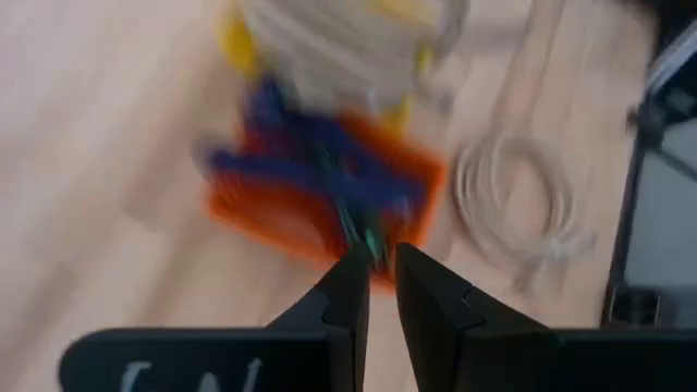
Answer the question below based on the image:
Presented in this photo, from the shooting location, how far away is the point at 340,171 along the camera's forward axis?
27.0 centimetres

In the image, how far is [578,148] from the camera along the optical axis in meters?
0.44

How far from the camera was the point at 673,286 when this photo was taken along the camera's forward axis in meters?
0.42

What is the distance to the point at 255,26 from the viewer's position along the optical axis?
25.4 cm

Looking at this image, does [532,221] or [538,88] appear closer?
[532,221]

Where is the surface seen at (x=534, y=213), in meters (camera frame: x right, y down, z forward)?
(0.207, 0.017, 0.397)

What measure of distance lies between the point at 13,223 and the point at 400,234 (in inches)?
11.56

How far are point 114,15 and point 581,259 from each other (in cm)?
53.9

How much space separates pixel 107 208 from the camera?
28.1 cm

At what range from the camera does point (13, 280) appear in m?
0.26

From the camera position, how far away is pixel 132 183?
0.950 ft

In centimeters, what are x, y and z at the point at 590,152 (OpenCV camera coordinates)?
(30.2, -5.8, 44.0)

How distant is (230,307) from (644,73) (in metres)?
0.63

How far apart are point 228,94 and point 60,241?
0.18m

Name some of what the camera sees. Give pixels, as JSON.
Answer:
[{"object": "orange basket", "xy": [326, 207]}]

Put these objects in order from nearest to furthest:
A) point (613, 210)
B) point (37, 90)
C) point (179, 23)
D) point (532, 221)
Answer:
point (37, 90)
point (179, 23)
point (532, 221)
point (613, 210)

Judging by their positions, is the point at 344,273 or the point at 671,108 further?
the point at 671,108

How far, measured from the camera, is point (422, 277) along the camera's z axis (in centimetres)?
8.0
